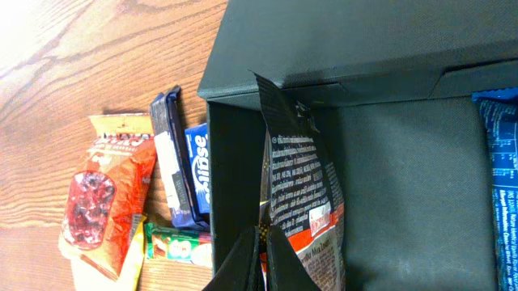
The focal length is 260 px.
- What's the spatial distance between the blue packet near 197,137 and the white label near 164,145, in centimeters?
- ~4.4 centimeters
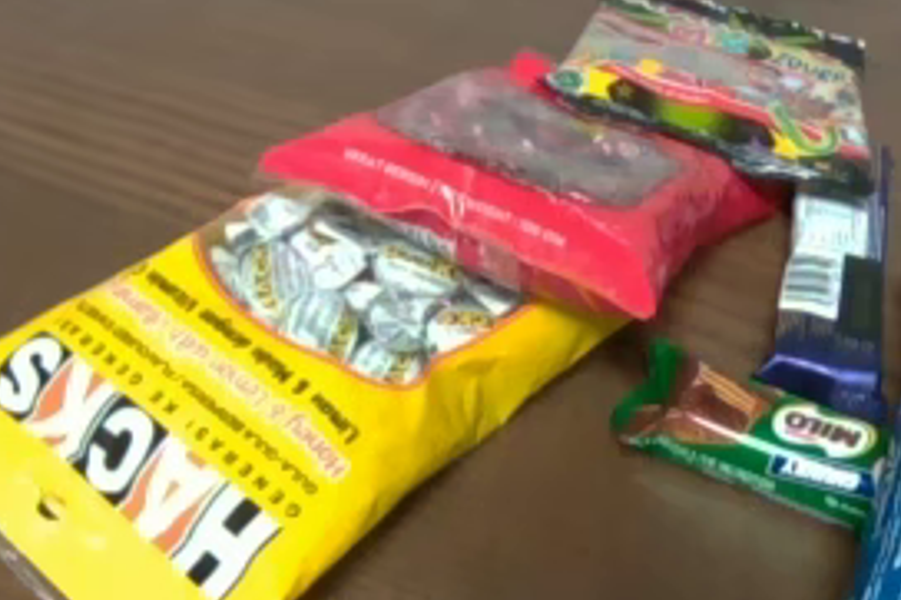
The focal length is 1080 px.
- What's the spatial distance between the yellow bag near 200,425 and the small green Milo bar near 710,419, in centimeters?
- ~12.9 centimeters
